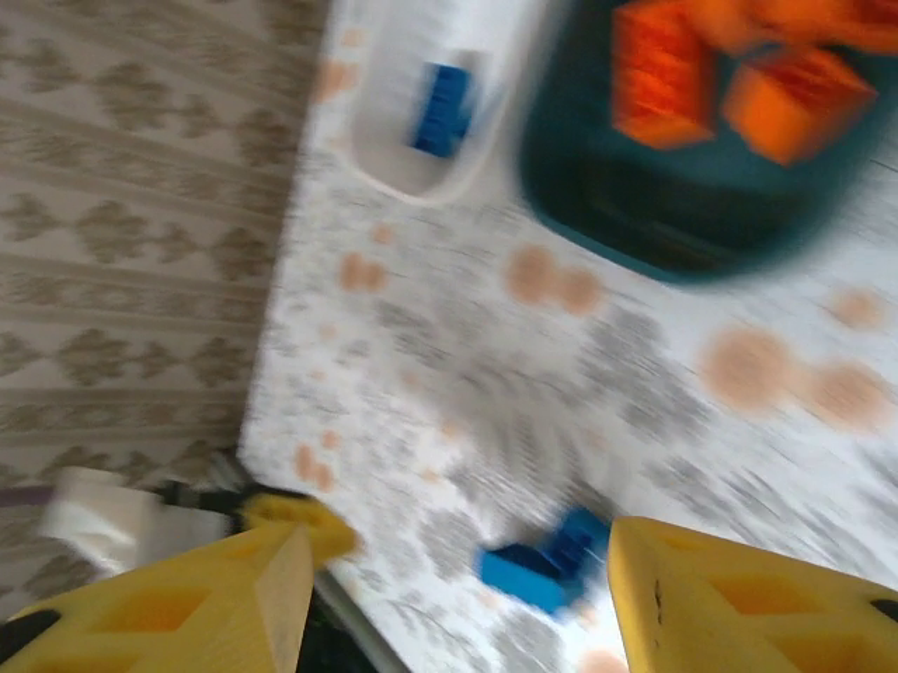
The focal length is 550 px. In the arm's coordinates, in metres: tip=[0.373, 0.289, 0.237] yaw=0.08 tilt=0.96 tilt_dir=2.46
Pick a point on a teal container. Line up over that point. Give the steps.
Teal container: at (660, 211)
Going straight down, the gripper lands at: (809, 465)
Error right in the image ≈ -0.055 m
Error up in the image ≈ 0.136 m
Image right, in the arm's axes = (cos(yaw), sin(yaw)) = (cos(0.08), sin(0.08)) = (0.997, 0.080)
Image up, in the arm's axes = (-sin(yaw), cos(yaw)) = (-0.080, 0.997)
Move = error right * image right + error up * image up = -0.055 * (0.997, 0.080) + 0.136 * (-0.080, 0.997) = (-0.066, 0.131) m
New position = tip + move = (0.373, 0.289) + (-0.066, 0.131) = (0.307, 0.420) m
Length of the move = sqrt((-0.066)^2 + 0.131^2) = 0.147 m
Already lined up (within 0.02 m)? 0.147 >= 0.02, so no
